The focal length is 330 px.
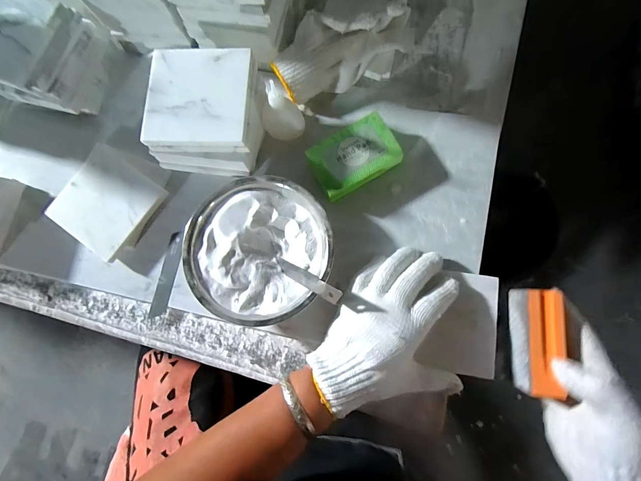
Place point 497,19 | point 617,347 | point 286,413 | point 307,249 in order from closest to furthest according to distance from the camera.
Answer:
point 286,413 → point 307,249 → point 497,19 → point 617,347

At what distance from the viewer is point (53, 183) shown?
1.332 feet

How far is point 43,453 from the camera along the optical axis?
99.0cm

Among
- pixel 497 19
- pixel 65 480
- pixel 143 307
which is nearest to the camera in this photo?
pixel 143 307

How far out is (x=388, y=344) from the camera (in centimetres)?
28.5

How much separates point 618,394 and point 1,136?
0.693m

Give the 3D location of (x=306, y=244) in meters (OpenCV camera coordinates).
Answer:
(-0.015, 0.004, 0.339)

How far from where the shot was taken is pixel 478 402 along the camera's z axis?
3.491 ft

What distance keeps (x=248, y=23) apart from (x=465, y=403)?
119.7cm

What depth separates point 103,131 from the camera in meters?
0.397

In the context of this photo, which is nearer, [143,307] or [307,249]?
[307,249]

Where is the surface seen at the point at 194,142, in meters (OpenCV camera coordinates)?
(-0.121, -0.094, 0.313)

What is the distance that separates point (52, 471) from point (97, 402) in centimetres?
20.6

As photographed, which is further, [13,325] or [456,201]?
[13,325]

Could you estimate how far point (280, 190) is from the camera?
350 mm

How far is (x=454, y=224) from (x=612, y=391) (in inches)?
7.49

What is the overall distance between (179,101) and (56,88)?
159 mm

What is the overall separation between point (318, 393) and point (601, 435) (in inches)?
9.18

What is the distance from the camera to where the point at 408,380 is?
30.3cm

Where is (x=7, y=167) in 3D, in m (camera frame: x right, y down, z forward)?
(-0.368, -0.086, 0.382)

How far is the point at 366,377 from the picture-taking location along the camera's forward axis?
286mm

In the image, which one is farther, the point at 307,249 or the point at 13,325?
the point at 13,325

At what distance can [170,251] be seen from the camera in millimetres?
374
